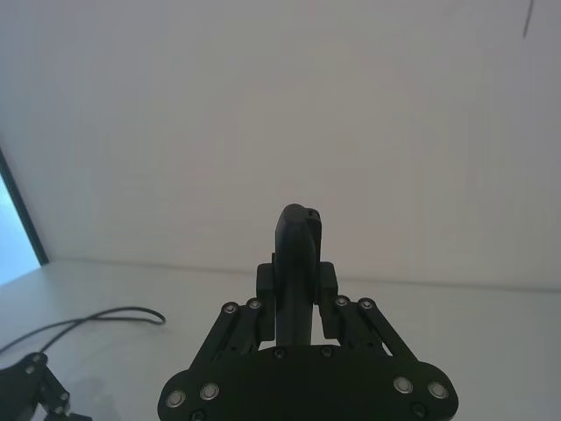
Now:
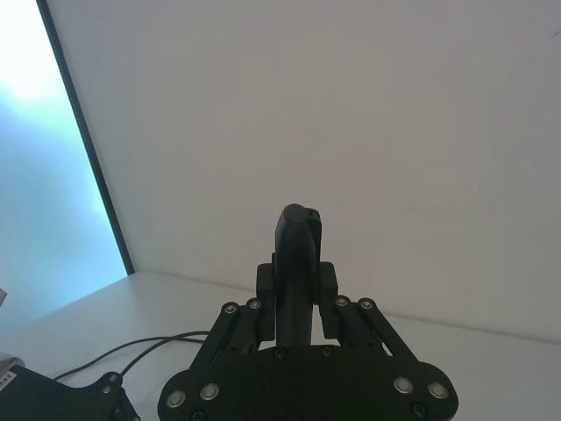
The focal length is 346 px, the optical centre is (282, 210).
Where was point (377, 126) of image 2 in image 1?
[299, 96]
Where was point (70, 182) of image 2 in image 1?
out of view
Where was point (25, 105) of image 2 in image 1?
out of view
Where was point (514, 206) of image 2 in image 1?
[419, 168]
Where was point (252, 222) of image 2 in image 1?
[179, 197]
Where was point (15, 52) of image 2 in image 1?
out of view
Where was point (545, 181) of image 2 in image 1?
[443, 145]
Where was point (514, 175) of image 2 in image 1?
[419, 140]
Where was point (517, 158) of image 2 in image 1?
[421, 124]
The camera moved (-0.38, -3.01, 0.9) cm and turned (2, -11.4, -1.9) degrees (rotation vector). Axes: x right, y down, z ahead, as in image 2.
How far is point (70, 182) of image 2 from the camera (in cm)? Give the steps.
In image 1: out of view, so can't triangulate
Depth by eye ≈ 88.4 cm
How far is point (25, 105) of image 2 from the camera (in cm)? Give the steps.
In image 1: out of view, so can't triangulate
Depth by eye ≈ 80.0 cm
